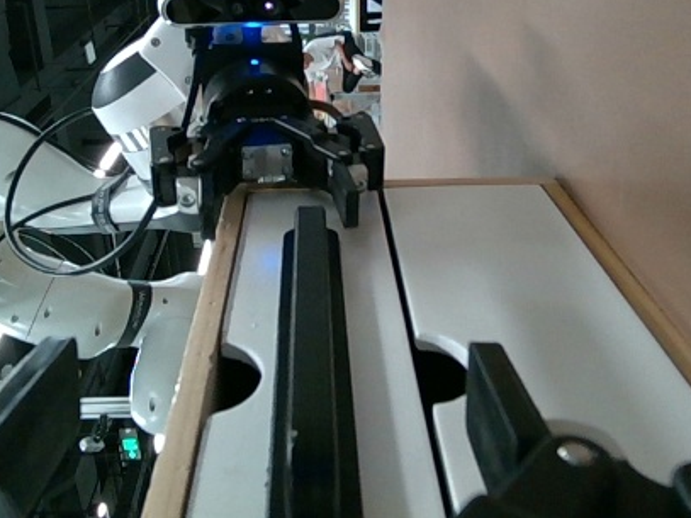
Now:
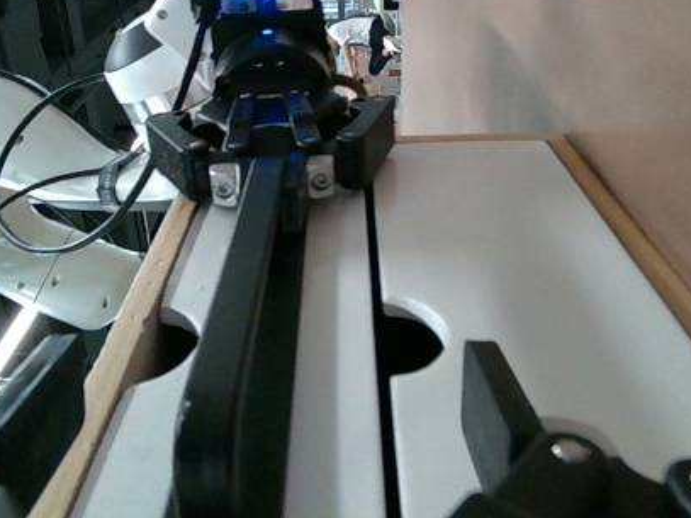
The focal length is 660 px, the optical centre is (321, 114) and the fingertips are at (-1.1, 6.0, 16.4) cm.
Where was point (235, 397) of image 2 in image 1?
[331, 426]
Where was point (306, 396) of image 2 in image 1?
[367, 423]
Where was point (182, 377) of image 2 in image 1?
[258, 408]
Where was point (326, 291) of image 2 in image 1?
[367, 328]
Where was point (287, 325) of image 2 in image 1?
[341, 360]
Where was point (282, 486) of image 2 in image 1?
[361, 501]
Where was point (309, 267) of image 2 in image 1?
[348, 306]
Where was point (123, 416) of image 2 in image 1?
[207, 442]
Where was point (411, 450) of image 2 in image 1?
[458, 471]
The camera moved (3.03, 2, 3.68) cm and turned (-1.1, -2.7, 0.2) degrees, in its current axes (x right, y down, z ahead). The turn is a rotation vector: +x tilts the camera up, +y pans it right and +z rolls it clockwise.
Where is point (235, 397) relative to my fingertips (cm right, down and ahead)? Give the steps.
In image 1: (331, 426)
Lens distortion: small
Without the rotation = (331, 426) rotated by (1.1, 2.7, -0.2) degrees = (363, 411)
Disparity in x = 363 - 235 = 128 px
Pixels from centre = 363 - 321 = 42 px
Depth = (focal length · move right - pixels from centre · move ahead) / disparity = (660 · 3.03 - 42 · 3.68) / 128 = (1999.8 - 154.56) / 128 = 1845.24 / 128 = 14.4 cm
Right of the camera = (x - centre x) · depth / focal length = (235 - 321) · 14.4 / 660 = -1.9 cm
Down from the camera = (y - centre y) · depth / focal length = (397 - 114) · 14.4 / 660 = 6.2 cm
From the fingertips = (right, down, depth) - fingertips = (-1.9, 6.2, 14.4) - (-1.1, 6.0, 16.4) = (-0.8, 0.2, -2.0) cm
If I closed now, would that point be between the fingertips? yes
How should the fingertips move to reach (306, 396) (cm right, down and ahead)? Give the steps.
In image 1: (367, 423)
Lens distortion: small
Without the rotation = (367, 423) rotated by (1.1, 2.7, -0.2) degrees = (399, 409)
Disparity in x = 399 - 306 = 93 px
Pixels from centre = 399 - 321 = 78 px
Depth = (focal length · move right - pixels from centre · move ahead) / disparity = (660 · 3.03 - 78 · 3.68) / 93 = (1999.8 - 287.04) / 93 = 1712.76 / 93 = 18.4 cm
Right of the camera = (x - centre x) · depth / focal length = (306 - 321) · 18.4 / 660 = -0.4 cm
Down from the camera = (y - centre y) · depth / focal length = (396 - 114) · 18.4 / 660 = 7.9 cm
From the fingertips = (right, down, depth) - fingertips = (-0.4, 7.9, 18.4) - (-1.1, 6.0, 16.4) = (0.7, 1.9, 2.0) cm
If I closed now, would that point be between the fingertips? no
